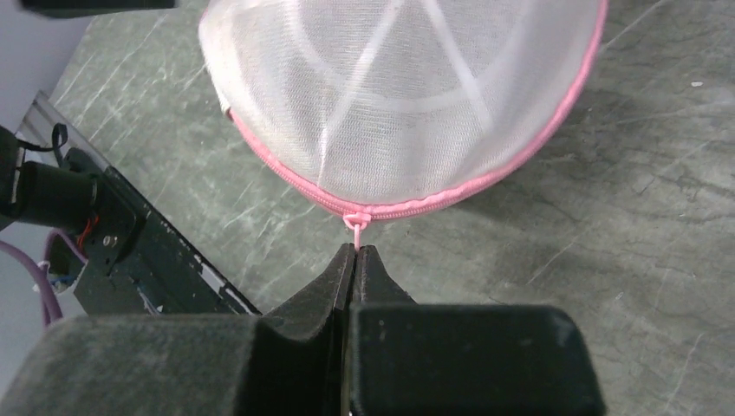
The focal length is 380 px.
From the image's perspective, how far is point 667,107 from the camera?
0.635ft

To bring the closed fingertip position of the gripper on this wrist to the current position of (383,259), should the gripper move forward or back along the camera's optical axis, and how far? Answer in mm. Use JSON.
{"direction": "forward", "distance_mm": 98}

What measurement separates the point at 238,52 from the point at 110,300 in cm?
33.7

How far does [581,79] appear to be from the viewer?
0.450 feet

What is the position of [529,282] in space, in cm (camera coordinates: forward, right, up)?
(20.4, 8.4, -4.1)

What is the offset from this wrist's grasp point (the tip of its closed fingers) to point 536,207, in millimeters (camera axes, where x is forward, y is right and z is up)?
(62, 97, 18)

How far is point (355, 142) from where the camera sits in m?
0.135

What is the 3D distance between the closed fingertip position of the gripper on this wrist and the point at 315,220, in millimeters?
136

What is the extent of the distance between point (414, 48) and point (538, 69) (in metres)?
0.045

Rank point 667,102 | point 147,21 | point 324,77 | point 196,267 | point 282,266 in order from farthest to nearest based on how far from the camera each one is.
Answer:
point 147,21
point 196,267
point 282,266
point 667,102
point 324,77

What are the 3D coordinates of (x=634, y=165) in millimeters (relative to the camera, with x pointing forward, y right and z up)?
(194, 136, 22)

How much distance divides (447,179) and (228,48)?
0.322 ft

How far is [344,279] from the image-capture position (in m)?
0.103

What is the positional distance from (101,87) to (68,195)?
0.187 meters

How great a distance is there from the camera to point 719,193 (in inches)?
6.93

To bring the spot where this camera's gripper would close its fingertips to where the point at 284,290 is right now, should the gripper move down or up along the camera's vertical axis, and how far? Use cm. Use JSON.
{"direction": "down", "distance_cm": 4.3}

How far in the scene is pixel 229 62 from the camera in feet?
0.476

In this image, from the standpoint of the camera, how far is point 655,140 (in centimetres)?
19.3

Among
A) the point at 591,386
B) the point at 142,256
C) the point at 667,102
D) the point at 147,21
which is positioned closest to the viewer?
the point at 591,386

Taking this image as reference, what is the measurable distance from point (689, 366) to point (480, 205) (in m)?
0.121

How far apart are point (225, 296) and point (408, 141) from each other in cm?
23.3

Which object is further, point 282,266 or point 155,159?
point 155,159

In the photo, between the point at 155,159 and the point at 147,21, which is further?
the point at 147,21

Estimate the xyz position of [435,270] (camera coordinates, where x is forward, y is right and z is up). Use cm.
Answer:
(22.9, 3.7, -3.9)

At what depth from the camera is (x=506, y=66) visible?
0.425ft

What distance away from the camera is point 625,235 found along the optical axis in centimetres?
18.9

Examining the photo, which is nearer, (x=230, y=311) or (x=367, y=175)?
(x=367, y=175)
